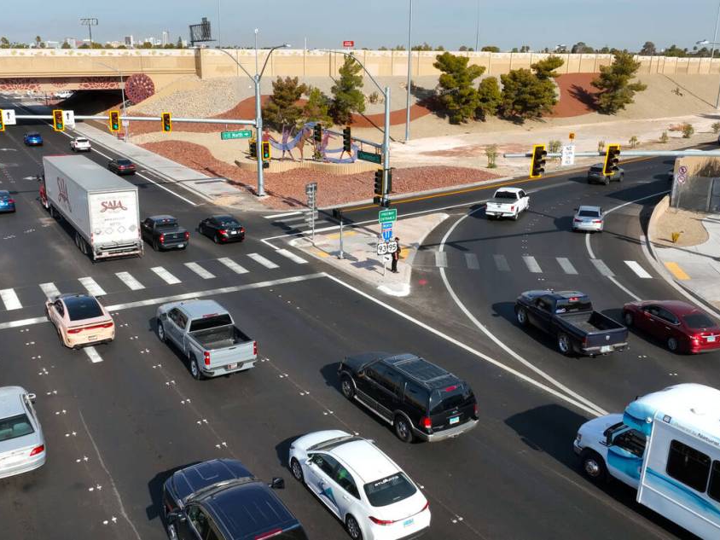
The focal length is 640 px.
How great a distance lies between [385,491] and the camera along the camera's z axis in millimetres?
12532

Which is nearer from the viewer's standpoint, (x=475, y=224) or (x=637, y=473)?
(x=637, y=473)

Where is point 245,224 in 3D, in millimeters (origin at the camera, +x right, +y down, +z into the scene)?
(-7124, -2809, 39865)

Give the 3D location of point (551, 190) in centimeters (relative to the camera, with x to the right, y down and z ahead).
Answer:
(1581, -655, 5305)

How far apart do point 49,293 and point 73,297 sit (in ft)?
17.5

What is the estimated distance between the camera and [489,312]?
26.2 meters

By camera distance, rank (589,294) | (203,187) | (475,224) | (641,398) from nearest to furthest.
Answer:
(641,398) → (589,294) → (475,224) → (203,187)

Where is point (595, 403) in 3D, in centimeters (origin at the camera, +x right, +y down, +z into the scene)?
(689, 390, 1884)

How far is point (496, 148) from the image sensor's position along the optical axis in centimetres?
7727

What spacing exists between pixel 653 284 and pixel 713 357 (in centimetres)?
843

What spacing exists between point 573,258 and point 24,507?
92.8ft

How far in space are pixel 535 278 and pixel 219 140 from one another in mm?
51917

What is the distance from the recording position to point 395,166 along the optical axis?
63.6 meters

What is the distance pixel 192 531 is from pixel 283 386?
7.92m

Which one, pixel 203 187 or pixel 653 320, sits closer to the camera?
pixel 653 320

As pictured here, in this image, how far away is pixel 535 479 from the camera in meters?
14.9

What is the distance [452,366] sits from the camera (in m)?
21.0

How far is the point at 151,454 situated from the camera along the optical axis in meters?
15.5

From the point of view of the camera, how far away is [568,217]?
1727 inches

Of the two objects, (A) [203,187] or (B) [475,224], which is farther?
(A) [203,187]

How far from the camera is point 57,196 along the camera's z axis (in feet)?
117

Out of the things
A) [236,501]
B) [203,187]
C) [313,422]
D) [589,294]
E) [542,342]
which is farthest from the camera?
[203,187]

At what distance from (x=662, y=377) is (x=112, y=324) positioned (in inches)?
714
